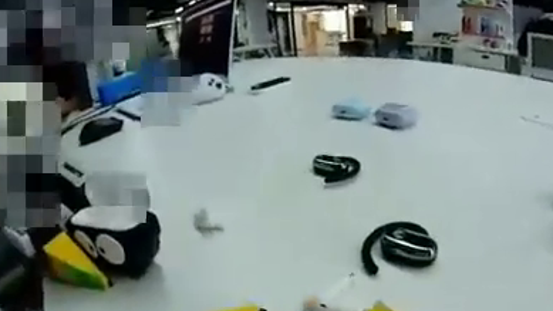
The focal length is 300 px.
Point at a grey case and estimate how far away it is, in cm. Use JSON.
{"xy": [397, 114], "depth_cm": 35.4}
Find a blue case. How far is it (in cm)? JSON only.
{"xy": [350, 110], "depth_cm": 39.7}
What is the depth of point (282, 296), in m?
0.143
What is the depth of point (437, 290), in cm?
13.5
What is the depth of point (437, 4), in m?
4.287
